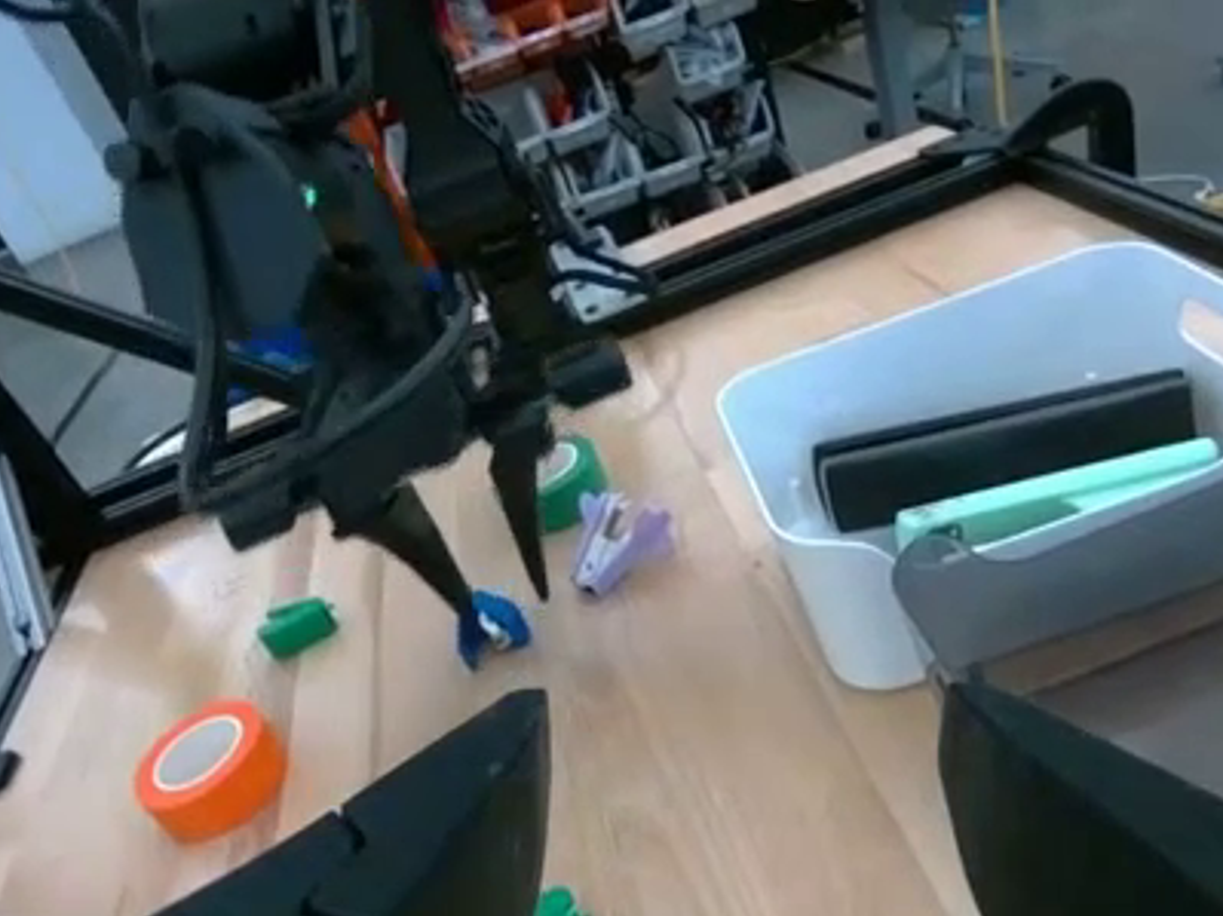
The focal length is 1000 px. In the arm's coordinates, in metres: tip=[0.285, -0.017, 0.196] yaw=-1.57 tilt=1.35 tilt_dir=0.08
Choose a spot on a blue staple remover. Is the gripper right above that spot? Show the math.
Blue staple remover: at (491, 632)
Spot straight below the gripper: below the image
Offset right in the image ≈ -0.147 m
Offset up in the image ≈ 0.282 m
Image right, in the arm's axes = (cos(yaw), sin(yaw)) = (cos(-1.57), sin(-1.57)) = (0.001, -1.000)
Image up, in the arm's axes = (-sin(yaw), cos(yaw)) = (1.000, 0.001)
Move = offset right × image right + offset up × image up = -0.147 × (0.001, -1.000) + 0.282 × (1.000, 0.001) = (0.282, 0.147) m
Goal = tip + move = (0.285, -0.017) + (0.282, 0.147) = (0.567, 0.130) m
Length of the move = √(0.282² + 0.147²) = 0.318 m
Lined up (within 0.02 m)? 0.318 ≥ 0.02, so no
